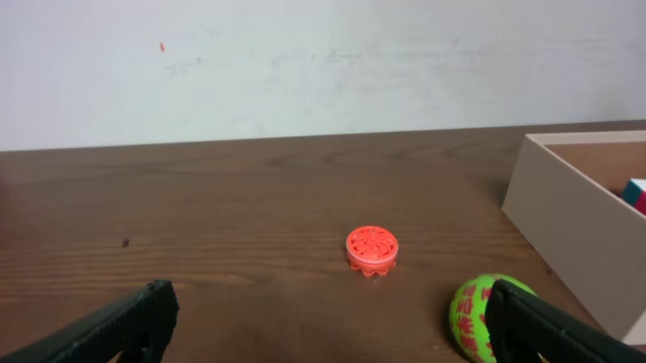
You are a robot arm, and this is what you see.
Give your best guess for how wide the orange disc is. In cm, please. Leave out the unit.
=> 5.0
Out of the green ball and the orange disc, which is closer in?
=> green ball
